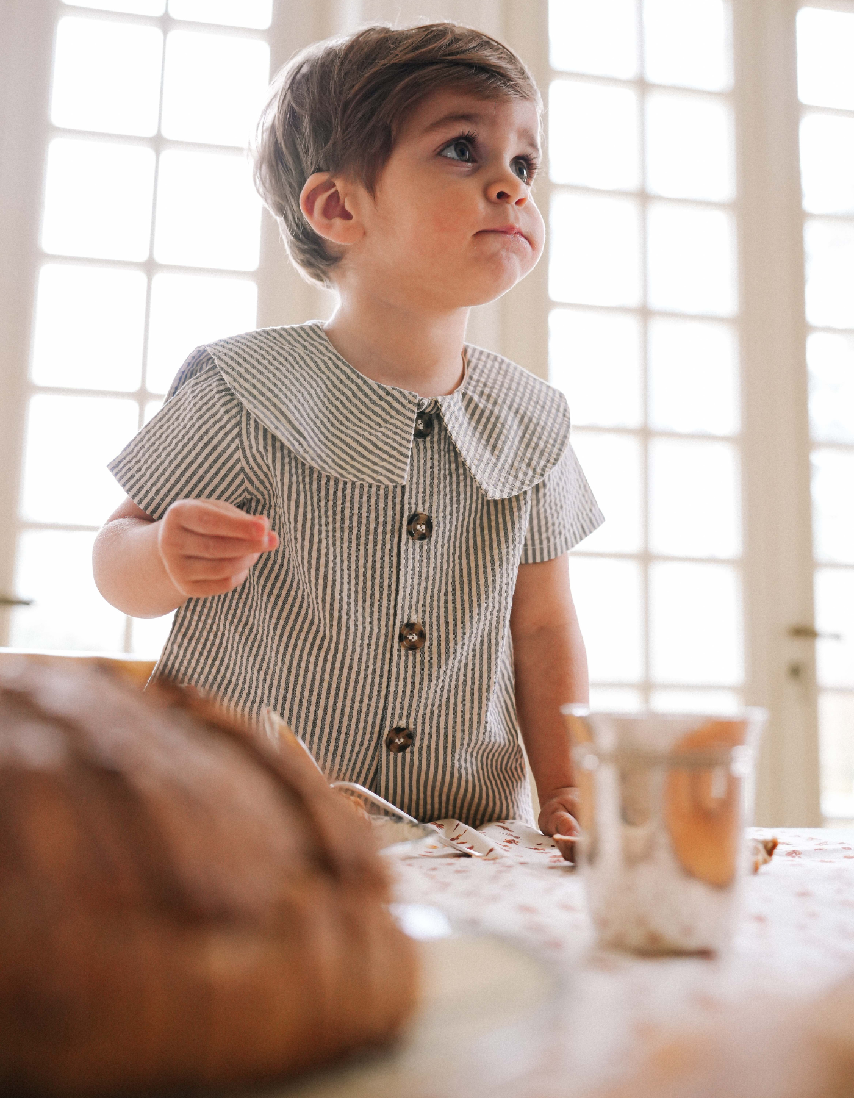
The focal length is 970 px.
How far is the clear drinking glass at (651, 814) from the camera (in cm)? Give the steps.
Endpoints: (662, 712), (662, 953)
True span ≈ 7.3 cm
Apparent span = 953 - 712 = 241 px
Depth = focal length × true span / apparent span = 970 × 7.3 / 241 = 29.4 cm
